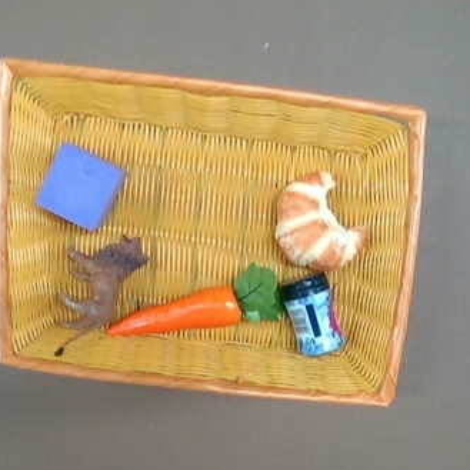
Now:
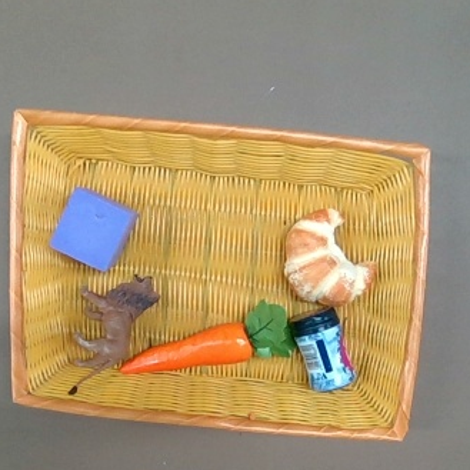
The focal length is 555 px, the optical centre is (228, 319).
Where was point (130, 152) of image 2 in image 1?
[119, 107]
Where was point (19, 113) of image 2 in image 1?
[3, 63]
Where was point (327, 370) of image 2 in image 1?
[316, 335]
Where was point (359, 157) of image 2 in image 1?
[354, 119]
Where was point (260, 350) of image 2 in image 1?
[249, 314]
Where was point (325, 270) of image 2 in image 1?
[316, 234]
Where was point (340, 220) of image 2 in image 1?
[333, 184]
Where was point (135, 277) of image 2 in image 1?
[123, 238]
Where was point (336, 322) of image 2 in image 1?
[326, 286]
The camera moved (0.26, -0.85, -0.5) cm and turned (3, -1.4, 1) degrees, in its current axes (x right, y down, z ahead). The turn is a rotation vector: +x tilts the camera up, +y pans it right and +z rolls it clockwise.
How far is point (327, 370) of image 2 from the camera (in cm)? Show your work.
In image 1: (316, 335)
Lens distortion: small
Without the rotation = (316, 335) rotated by (-3, 1.4, -1) degrees = (331, 363)
Parallax in y = 363 - 370 = -7 px, too small to triangulate
Depth ≈ 55.4 cm
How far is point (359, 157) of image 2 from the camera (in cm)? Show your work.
In image 1: (354, 119)
Lens distortion: small
Without the rotation = (354, 119) rotated by (-3, 1.4, -1) degrees = (363, 148)
Parallax in y = 148 - 157 = -9 px, too small to triangulate
Depth ≈ 52.6 cm
